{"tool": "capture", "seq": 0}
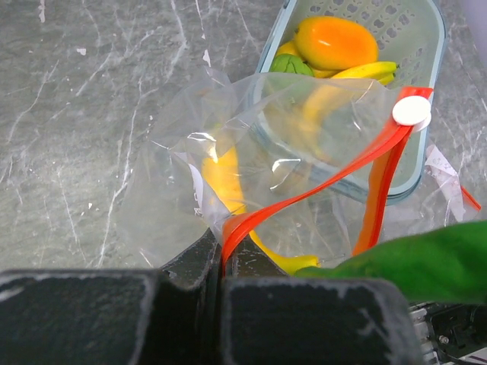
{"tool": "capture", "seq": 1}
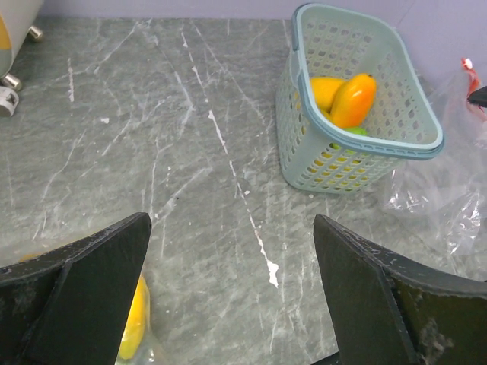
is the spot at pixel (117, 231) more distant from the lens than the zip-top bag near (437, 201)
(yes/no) No.
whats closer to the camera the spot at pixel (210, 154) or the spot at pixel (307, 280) spot at pixel (307, 280)
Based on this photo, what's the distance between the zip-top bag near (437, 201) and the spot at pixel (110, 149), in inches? 23
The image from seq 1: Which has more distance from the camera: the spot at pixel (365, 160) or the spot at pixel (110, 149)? spot at pixel (110, 149)
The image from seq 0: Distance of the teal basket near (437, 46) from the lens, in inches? 14
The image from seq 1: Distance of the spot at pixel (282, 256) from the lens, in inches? 17
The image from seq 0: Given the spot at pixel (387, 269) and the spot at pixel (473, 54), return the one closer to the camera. spot at pixel (387, 269)
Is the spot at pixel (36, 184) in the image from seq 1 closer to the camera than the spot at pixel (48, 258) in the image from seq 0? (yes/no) No.
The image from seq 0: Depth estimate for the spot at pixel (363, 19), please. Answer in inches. 16
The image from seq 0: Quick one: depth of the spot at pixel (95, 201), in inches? 15
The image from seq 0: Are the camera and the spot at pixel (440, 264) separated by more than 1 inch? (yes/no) Yes.
